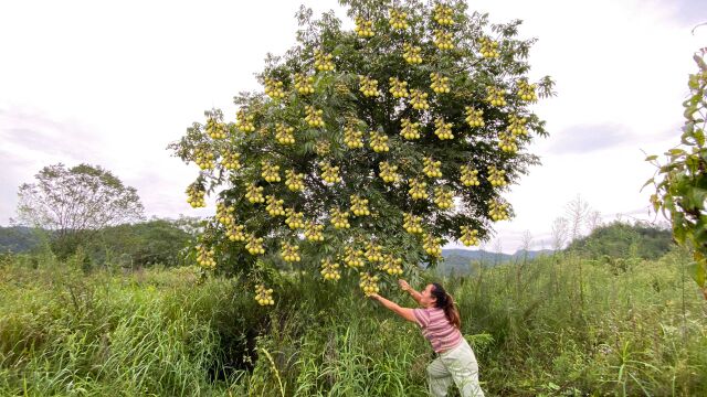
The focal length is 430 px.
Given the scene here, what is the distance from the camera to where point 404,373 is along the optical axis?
373 cm

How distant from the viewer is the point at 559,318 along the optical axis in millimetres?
4234

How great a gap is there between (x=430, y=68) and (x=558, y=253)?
8.58ft

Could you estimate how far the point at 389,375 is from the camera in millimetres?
3627

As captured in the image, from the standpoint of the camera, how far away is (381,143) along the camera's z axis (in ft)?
14.6

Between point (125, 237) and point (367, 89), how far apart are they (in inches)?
892

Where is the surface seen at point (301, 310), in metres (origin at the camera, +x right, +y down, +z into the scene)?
(-0.56, 1.21, 4.57)

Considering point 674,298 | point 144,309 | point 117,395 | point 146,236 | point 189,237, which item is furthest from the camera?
point 146,236

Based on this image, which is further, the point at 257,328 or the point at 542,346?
the point at 257,328

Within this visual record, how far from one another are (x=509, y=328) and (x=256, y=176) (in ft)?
10.3

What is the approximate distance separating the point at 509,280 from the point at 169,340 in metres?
3.75

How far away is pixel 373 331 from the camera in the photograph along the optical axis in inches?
166

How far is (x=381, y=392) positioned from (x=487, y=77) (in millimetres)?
3536

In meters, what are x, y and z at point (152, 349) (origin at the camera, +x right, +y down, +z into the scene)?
(-1.83, 1.38, 3.88)

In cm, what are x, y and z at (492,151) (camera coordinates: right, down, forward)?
(175, -59, 538)

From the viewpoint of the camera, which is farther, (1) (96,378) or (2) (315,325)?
(2) (315,325)

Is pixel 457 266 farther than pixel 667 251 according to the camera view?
Yes

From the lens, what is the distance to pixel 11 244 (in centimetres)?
504

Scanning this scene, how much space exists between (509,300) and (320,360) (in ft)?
6.89

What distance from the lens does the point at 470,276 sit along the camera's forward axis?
531 cm

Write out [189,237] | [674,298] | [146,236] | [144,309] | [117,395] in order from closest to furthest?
[117,395]
[674,298]
[144,309]
[189,237]
[146,236]

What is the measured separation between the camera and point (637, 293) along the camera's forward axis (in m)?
4.36

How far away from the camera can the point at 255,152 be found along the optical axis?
15.3 feet
